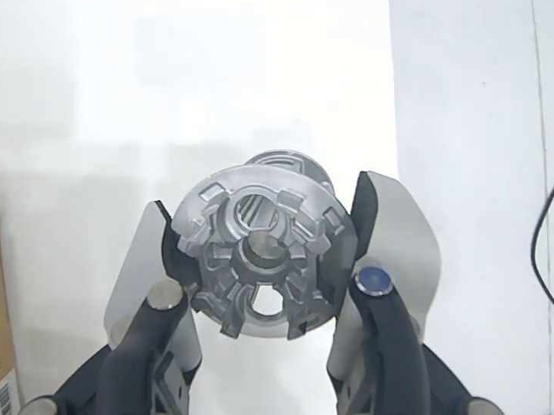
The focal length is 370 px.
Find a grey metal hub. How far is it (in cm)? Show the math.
Pixel: (268, 220)
Edges: (230, 168), (302, 334)
Size in pixels = √((302 − 230)² + (334 − 168)²) = 181 px
Physical size ≈ 5.4 cm
Depth = focal length × physical size / size in pixels = 370 × 5.4 / 181 = 11.0 cm
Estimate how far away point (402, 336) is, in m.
0.074
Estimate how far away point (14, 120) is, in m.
0.207
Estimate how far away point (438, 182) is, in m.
0.761
